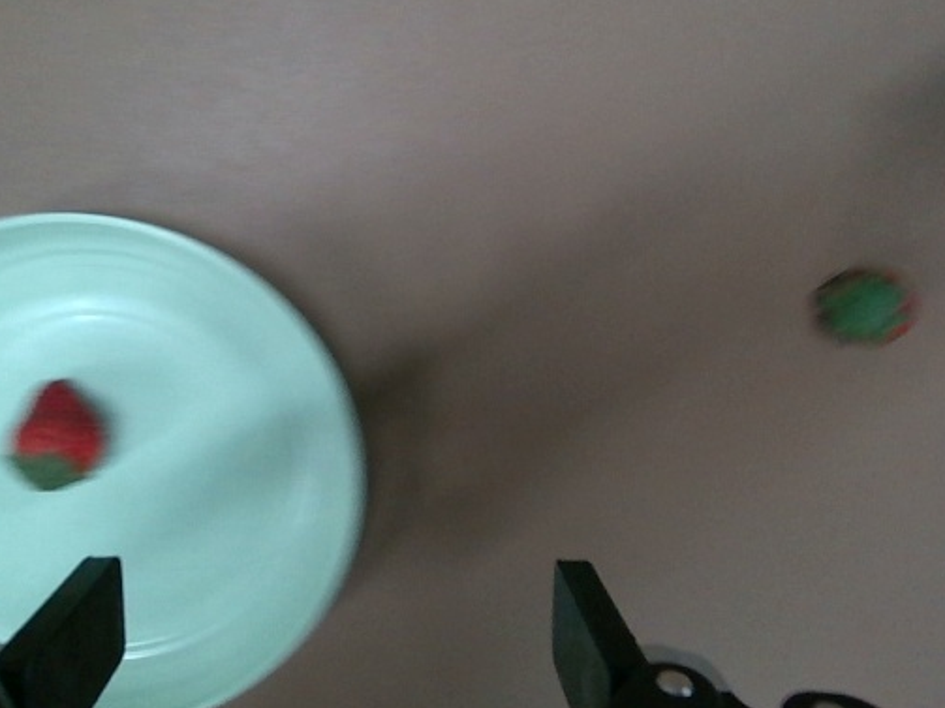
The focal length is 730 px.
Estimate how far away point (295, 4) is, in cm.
26.5
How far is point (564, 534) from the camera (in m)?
0.30
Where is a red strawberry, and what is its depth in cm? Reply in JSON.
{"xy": [62, 432], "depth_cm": 25.2}
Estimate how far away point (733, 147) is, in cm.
28.8
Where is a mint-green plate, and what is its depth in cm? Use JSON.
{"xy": [224, 498], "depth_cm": 28.3}
